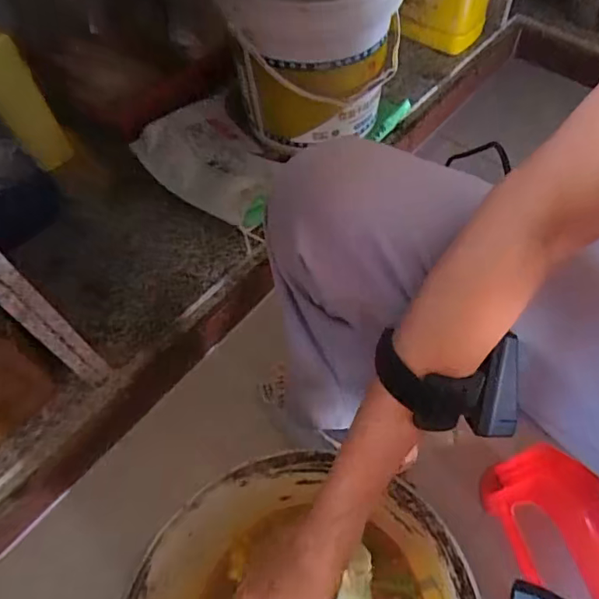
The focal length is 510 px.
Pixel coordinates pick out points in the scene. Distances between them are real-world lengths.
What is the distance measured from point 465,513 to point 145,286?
509 millimetres

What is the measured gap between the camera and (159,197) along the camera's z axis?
2.565 feet

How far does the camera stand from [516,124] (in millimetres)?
963

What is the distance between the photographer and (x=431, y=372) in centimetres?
29.2

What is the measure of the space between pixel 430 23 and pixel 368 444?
900mm

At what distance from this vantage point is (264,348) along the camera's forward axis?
2.515 feet

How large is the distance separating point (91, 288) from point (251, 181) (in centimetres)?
27.8

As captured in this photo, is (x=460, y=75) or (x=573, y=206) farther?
(x=460, y=75)

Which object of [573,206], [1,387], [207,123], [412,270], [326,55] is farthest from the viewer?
[207,123]

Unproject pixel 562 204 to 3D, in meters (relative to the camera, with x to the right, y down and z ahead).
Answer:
(0.128, -0.046, 0.231)

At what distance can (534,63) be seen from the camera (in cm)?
99.7

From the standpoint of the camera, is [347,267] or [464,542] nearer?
[347,267]

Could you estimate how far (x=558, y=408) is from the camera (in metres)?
0.347

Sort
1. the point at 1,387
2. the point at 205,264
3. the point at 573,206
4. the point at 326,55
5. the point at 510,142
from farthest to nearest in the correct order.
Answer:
1. the point at 510,142
2. the point at 205,264
3. the point at 326,55
4. the point at 1,387
5. the point at 573,206

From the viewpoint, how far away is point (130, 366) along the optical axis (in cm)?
67.0

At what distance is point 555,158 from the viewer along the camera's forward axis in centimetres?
23.2

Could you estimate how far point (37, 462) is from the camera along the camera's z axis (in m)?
0.626

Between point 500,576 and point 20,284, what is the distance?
57.4cm

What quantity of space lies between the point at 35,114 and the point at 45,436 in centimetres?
44.1

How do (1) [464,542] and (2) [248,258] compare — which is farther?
(2) [248,258]

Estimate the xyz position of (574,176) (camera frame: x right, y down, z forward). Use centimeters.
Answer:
(13.0, -5.8, 22.2)

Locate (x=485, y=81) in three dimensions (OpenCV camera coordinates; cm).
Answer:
(37.0, -43.5, 93.7)

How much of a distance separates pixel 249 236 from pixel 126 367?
9.36 inches
